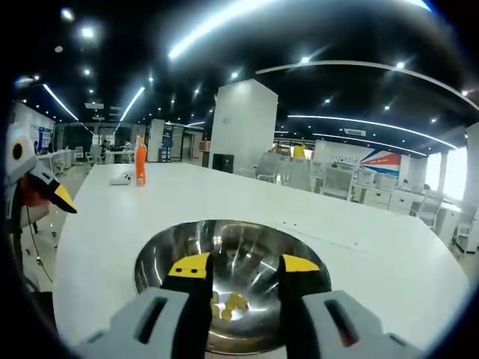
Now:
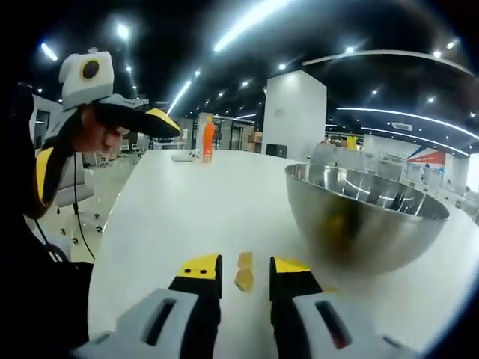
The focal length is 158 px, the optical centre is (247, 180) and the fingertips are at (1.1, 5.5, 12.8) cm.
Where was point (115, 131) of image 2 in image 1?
[43, 196]
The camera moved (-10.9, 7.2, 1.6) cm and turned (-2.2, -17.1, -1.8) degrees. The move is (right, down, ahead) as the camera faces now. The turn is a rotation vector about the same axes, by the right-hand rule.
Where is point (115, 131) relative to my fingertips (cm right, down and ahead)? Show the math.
In image 1: (43, 196)
Lens distortion: too large to triangulate
Depth ≈ 15.0 cm
Right of the camera ≈ -17.8 cm
Down from the camera ≈ -6.7 cm
Offset = (right, down, depth) - fingertips = (-17.8, -6.7, 15.0) - (1.1, 5.5, 12.8) = (-18.9, -12.2, 2.2) cm
If I closed now, would that point be between the fingertips? no
